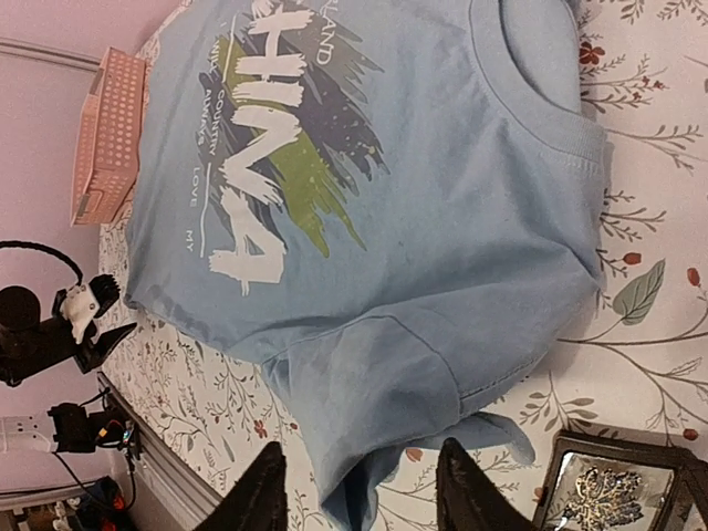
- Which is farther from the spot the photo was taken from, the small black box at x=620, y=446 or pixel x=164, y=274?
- pixel x=164, y=274
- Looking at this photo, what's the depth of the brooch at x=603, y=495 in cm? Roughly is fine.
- about 12 centimetres
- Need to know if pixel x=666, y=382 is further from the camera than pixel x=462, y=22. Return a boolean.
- false
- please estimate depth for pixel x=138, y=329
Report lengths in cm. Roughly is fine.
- about 50 centimetres
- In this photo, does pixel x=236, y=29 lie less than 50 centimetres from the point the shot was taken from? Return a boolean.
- true
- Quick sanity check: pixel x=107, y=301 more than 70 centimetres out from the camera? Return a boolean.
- false
